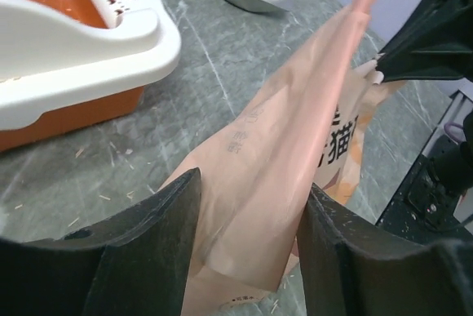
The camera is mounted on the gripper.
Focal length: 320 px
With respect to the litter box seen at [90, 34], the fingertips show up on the right side of the frame.
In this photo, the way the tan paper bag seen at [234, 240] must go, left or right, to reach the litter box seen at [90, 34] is left.
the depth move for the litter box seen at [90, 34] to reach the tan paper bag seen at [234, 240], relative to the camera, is closer
